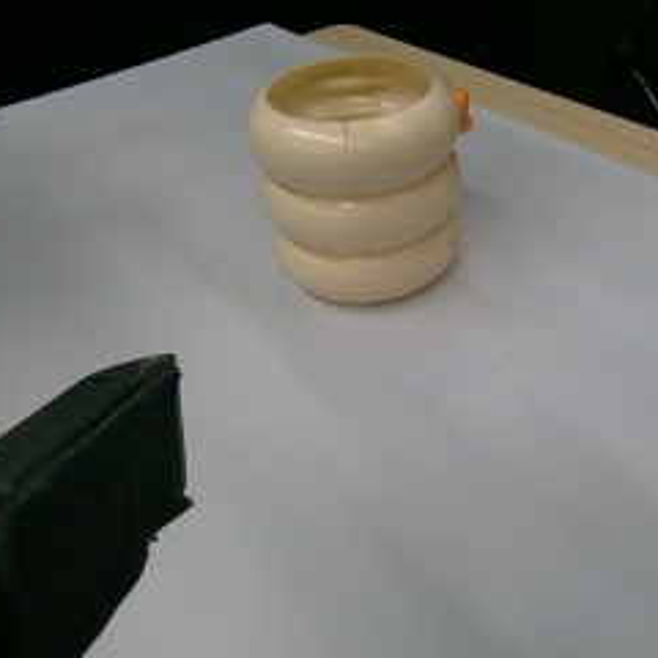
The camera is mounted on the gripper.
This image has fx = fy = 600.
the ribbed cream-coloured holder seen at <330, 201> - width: 0.093m
